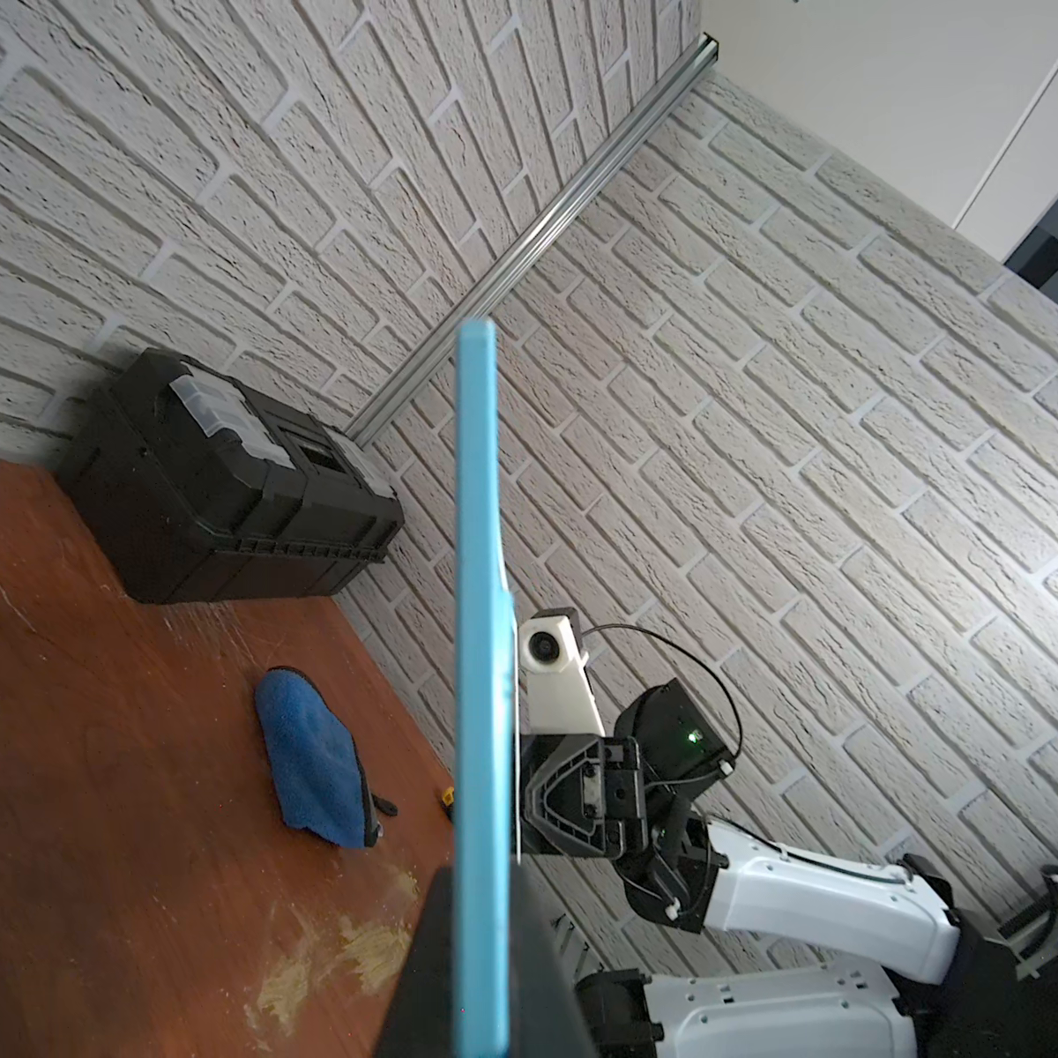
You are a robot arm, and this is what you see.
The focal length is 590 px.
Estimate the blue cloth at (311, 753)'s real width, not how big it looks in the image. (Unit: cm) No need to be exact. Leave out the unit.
9
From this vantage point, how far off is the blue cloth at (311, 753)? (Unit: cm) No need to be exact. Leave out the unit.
56
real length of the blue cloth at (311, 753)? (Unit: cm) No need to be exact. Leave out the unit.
18
